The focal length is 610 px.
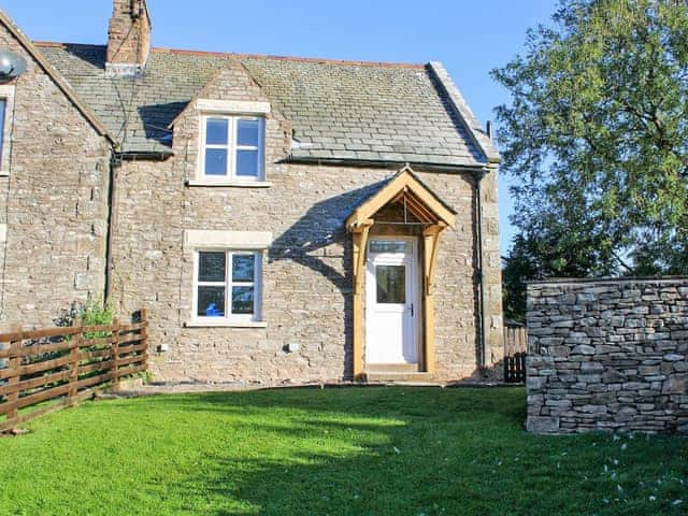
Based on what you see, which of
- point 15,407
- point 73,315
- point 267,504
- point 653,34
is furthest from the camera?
point 653,34

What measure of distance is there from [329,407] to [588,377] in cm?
371

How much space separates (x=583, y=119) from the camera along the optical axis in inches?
696

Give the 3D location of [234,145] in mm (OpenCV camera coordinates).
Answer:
(-2466, -2538, 13852)

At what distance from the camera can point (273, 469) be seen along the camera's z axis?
21.1 ft

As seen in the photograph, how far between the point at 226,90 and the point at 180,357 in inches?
236

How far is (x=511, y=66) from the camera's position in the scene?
19.1m

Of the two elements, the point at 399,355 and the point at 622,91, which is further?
the point at 622,91

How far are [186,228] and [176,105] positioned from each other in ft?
11.2

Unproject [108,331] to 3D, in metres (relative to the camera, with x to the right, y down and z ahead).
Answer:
(-4.45, 1.39, 11.57)

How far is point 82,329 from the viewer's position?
10.1 metres

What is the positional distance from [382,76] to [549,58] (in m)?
4.86

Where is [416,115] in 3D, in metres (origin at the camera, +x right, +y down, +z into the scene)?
(1.84, -3.62, 15.59)

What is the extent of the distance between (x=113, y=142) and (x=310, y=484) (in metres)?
9.80

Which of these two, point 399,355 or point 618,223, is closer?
point 399,355

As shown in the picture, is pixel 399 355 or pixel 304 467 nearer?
pixel 304 467

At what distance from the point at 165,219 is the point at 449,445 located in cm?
843

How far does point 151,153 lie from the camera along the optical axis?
13.3 metres

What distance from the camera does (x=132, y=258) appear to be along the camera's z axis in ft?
42.5

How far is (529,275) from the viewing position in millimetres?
21734

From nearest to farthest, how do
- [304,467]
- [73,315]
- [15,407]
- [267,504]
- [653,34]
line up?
[267,504] → [304,467] → [15,407] → [73,315] → [653,34]

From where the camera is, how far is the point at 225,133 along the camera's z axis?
45.6 ft

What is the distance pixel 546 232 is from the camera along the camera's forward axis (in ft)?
64.9
